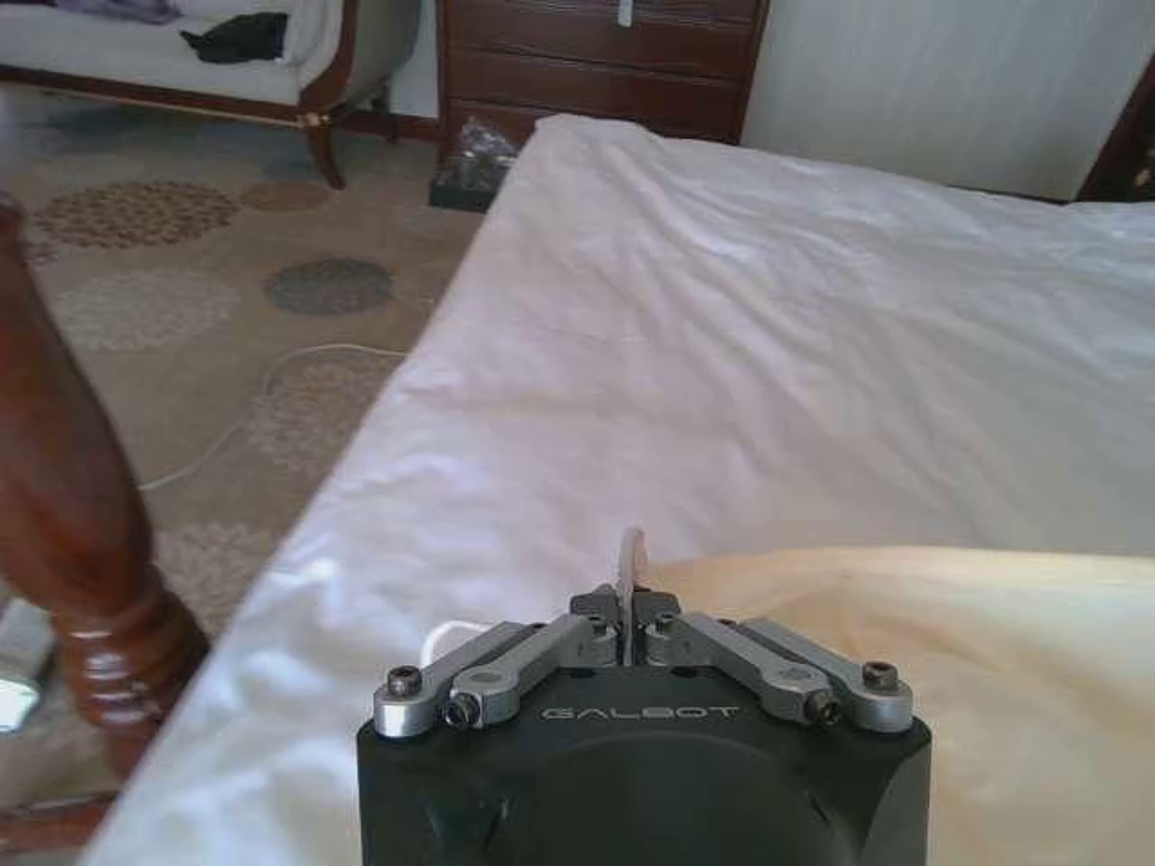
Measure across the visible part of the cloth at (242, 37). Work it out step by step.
True size: about 32.5 cm
Opposite edges: (187, 44), (284, 33)
Apparent size = sqrt((284 - 187)^2 + (44 - 33)^2) = 98 px
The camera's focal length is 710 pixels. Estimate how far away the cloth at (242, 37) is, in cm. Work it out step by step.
Depth = focal length * true size / apparent size = 710 * 32.5 / 98 = 235.5 cm
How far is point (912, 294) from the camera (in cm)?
90.3
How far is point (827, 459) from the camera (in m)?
0.594
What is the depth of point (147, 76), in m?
2.471
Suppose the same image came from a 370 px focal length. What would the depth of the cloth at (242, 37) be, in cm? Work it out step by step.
Depth = focal length * true size / apparent size = 370 * 32.5 / 98 = 122.7 cm
